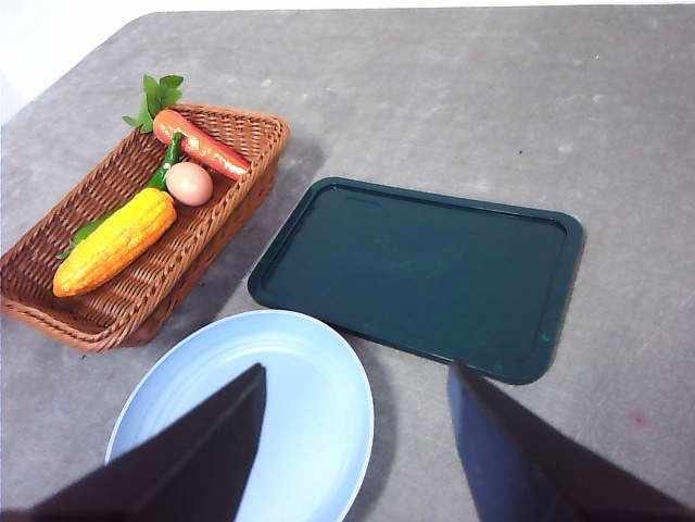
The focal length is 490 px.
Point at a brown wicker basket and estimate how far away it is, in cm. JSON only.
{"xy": [126, 320], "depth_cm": 38.7}
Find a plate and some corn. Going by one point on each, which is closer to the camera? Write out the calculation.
Plate: pixel (315, 448), depth ≈ 35.2 cm
Corn: pixel (141, 222), depth ≈ 48.2 cm
Depths: 35.2 < 48.2
Closer: plate
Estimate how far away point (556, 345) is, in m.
0.355
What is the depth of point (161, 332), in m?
0.452
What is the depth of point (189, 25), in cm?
86.1
